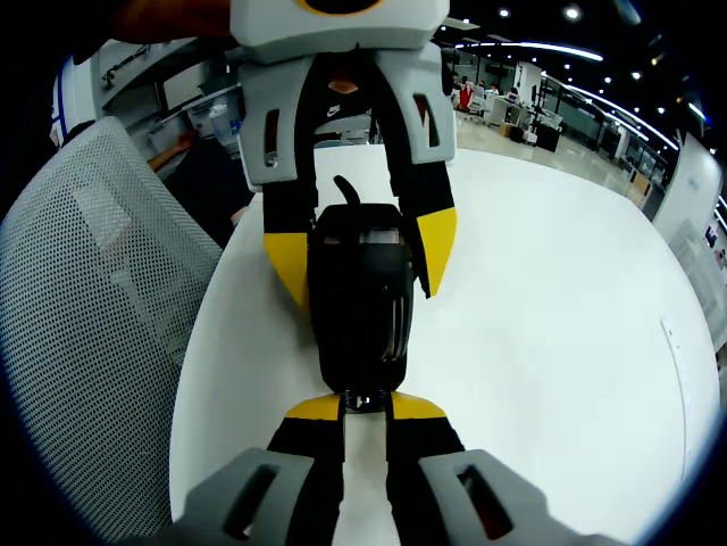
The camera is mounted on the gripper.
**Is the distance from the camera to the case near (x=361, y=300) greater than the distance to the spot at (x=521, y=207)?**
Nope

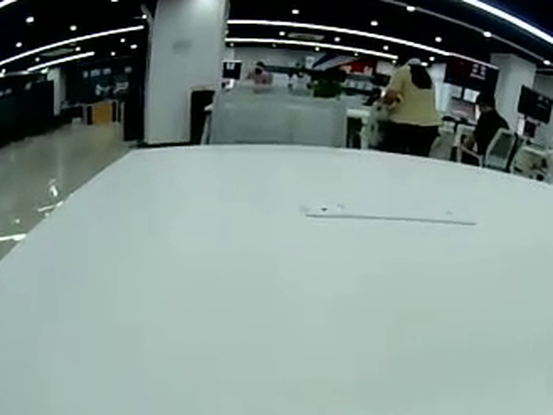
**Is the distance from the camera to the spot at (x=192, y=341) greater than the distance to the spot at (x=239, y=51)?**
Nope

